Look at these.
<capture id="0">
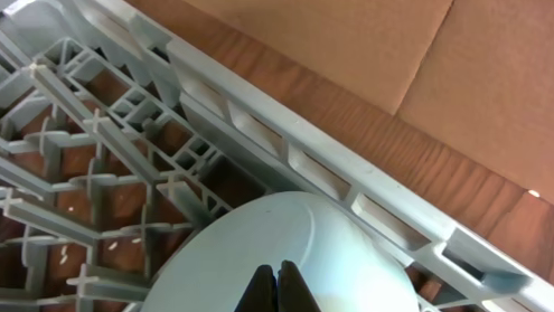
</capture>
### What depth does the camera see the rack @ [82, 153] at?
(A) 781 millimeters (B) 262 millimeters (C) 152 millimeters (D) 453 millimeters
B

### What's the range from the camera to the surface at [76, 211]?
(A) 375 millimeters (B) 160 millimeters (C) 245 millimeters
C

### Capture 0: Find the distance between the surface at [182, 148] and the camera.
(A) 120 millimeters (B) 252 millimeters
B

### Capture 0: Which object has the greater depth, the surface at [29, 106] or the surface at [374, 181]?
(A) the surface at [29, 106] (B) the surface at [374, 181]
A

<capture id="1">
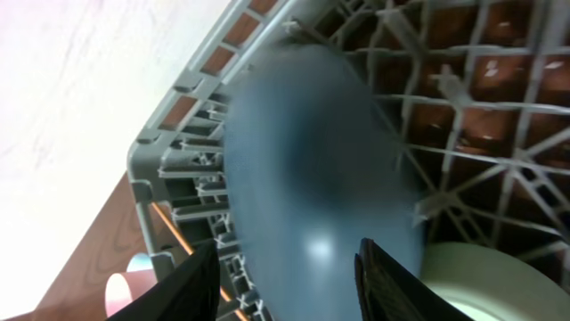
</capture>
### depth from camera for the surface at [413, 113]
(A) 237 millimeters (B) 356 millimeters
A

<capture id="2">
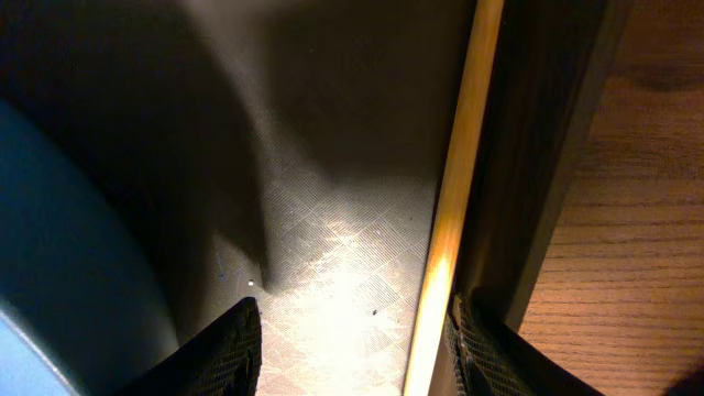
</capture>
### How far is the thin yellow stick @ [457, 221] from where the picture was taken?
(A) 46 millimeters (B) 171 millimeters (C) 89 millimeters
C

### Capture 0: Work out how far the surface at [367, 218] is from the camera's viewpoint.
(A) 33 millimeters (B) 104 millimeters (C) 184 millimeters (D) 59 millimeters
C

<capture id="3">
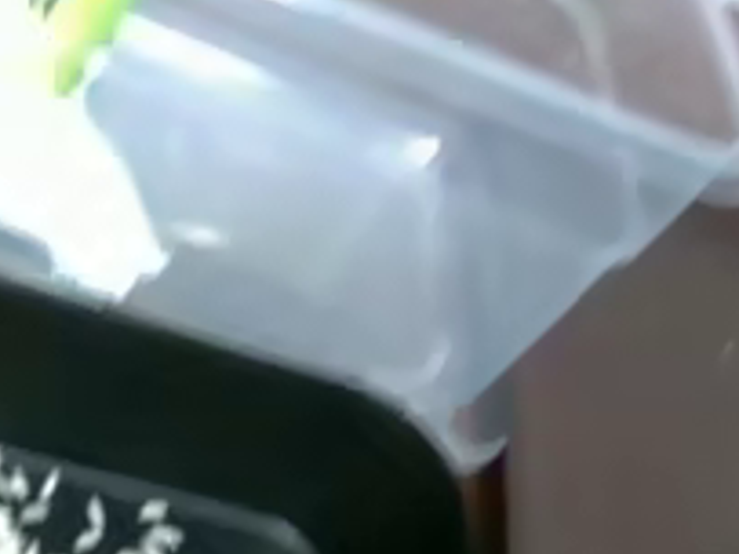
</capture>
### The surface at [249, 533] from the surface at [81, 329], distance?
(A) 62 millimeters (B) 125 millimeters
A

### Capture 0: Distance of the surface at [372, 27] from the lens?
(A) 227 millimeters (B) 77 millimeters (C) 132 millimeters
A

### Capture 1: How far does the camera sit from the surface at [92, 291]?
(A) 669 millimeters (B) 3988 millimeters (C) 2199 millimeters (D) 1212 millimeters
A

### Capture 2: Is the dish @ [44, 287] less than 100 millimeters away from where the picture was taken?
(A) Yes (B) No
A

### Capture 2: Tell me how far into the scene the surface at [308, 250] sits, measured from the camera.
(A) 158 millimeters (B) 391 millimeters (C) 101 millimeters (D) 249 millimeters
C

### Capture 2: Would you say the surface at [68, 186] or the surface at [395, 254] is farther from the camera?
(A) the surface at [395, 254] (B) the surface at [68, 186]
A

